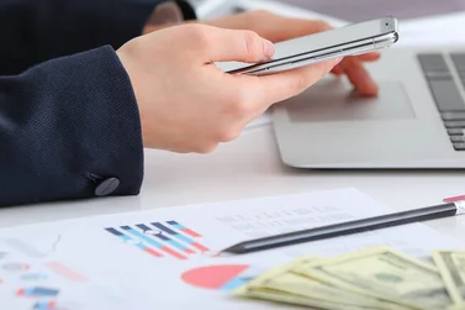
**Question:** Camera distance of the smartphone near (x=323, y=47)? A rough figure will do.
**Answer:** about 128 centimeters

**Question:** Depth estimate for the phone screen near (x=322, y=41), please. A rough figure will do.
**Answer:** about 129 centimeters

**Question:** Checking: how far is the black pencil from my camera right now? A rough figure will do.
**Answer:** about 118 centimeters

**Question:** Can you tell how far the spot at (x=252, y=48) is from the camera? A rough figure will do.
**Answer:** about 129 centimeters

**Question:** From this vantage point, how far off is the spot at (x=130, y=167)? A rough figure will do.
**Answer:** about 127 centimeters

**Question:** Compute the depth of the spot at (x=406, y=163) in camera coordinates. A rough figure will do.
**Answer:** about 132 centimeters

